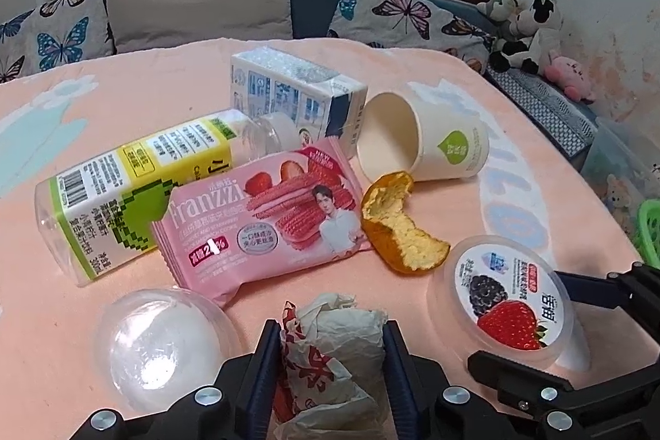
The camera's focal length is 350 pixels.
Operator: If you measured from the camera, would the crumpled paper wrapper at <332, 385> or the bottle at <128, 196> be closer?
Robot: crumpled paper wrapper
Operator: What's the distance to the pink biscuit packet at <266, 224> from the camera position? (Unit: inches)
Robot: 6.9
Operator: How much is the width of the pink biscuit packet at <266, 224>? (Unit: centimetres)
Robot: 6.1
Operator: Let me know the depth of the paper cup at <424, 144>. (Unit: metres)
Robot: 0.206
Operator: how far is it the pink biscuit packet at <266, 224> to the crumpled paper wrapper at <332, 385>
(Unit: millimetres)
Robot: 98
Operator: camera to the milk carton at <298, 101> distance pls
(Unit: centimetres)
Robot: 22.7
